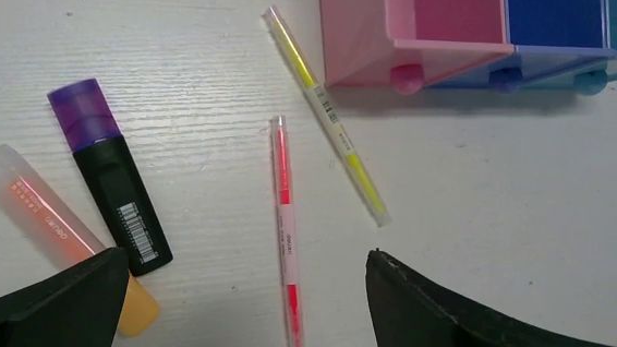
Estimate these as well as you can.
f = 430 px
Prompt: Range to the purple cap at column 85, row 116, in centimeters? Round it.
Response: 22cm.

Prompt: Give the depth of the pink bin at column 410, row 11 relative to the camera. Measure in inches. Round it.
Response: It's about 11in away.

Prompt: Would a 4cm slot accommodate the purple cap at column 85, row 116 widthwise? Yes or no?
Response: Yes.

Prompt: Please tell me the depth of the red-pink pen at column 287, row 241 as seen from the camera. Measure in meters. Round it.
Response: Estimated at 0.26m.

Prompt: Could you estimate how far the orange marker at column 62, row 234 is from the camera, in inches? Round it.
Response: Around 9in.

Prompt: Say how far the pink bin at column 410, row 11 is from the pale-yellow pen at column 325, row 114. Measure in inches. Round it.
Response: About 4in.

